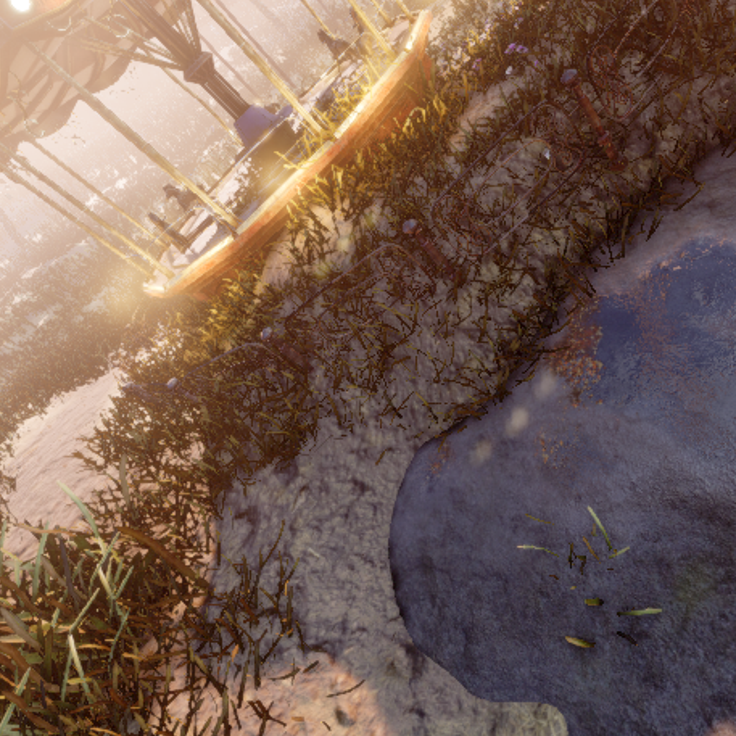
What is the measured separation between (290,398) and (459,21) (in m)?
12.2

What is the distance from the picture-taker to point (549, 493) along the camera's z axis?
3784 mm

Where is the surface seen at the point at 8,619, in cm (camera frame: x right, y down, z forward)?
(-297, 206, 487)

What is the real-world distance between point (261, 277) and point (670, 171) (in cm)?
585

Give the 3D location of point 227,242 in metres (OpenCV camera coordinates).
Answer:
(-2.10, -1.94, 7.93)

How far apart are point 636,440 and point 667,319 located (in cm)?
107

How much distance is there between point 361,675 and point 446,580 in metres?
0.86

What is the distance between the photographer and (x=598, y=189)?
4969 millimetres

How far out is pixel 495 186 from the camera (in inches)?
201

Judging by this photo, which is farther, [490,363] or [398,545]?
[490,363]

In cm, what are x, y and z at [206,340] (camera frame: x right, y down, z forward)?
(-268, -51, 904)

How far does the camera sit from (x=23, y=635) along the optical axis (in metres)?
4.84

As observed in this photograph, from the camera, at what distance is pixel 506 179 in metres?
5.27

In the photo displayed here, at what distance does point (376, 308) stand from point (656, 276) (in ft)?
9.27

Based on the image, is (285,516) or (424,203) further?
(424,203)

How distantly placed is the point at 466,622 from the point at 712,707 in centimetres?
156

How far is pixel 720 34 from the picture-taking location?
13.9 ft

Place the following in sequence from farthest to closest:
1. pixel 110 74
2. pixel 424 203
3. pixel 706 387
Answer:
pixel 110 74, pixel 424 203, pixel 706 387

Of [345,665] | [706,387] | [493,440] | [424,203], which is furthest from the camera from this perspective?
[424,203]

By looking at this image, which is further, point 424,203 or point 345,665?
point 424,203

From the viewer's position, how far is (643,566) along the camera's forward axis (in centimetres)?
307

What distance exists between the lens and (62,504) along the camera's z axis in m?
7.97

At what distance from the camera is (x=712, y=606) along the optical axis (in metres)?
2.72
